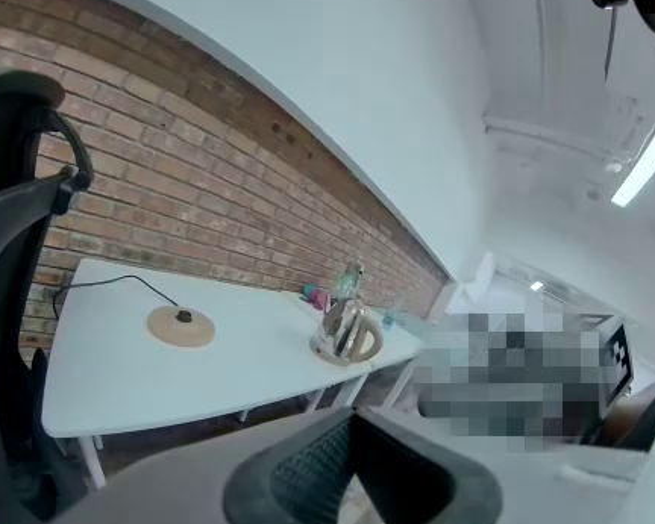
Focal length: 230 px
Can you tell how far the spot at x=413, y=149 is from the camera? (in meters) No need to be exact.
1.24 meters

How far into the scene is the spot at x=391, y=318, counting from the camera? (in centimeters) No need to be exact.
126 centimeters

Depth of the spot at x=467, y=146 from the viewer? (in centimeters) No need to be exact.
177 centimeters

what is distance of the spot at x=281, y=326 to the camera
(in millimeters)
749 millimeters

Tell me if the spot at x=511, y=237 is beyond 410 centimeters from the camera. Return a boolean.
false

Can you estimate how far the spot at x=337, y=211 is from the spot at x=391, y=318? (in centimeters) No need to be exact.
68 centimeters

